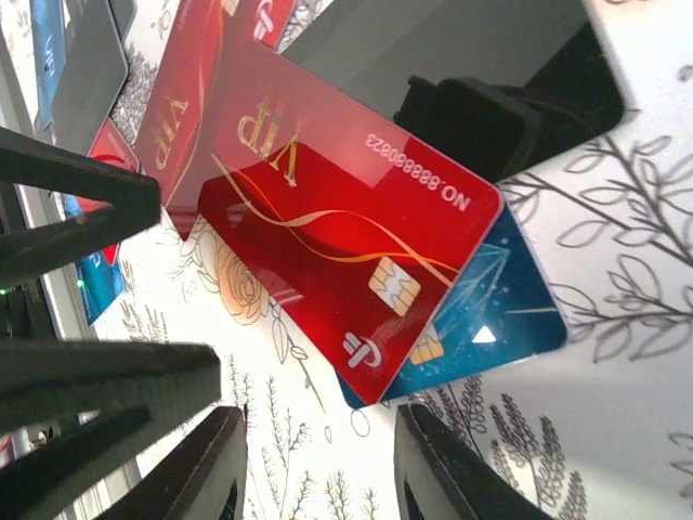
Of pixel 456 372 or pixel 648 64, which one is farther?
pixel 456 372

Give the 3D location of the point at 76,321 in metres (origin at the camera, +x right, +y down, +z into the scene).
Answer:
(-0.146, 0.033, 0.241)

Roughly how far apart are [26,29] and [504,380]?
13.22 inches

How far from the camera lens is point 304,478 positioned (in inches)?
4.82

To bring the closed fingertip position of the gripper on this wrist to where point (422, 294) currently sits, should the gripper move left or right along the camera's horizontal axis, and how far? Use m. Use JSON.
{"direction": "right", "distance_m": 0.019}

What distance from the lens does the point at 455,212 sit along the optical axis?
88mm

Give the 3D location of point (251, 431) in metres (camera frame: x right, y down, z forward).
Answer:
(-0.029, 0.052, 0.138)

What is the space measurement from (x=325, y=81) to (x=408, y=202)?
0.037 m

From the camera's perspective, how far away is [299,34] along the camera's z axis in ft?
0.372

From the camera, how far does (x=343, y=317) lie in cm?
10.8

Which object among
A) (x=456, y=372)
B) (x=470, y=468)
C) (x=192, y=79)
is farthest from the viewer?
(x=192, y=79)

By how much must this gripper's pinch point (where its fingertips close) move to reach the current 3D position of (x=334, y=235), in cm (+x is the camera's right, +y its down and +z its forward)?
(0.1, -4.0, 1.4)

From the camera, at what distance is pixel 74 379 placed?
7.5cm

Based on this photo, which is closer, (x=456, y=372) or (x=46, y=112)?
(x=456, y=372)

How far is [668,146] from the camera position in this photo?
6.7cm

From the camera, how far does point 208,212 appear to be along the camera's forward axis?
145 millimetres

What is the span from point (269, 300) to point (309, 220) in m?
0.028

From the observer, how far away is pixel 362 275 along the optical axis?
0.340 feet

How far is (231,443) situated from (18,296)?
0.248m

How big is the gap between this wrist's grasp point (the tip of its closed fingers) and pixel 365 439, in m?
0.016

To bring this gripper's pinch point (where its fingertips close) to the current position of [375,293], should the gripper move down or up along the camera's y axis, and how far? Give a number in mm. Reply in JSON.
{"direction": "up", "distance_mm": 28}

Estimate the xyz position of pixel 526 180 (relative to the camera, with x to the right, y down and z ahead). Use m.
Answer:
(0.030, -0.013, 0.080)

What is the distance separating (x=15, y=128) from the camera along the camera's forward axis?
0.302 metres

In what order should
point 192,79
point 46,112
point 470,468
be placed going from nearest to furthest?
point 470,468
point 192,79
point 46,112

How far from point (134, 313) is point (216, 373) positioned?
0.364ft

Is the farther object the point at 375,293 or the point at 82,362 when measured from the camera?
the point at 375,293

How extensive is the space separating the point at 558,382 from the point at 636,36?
0.175ft
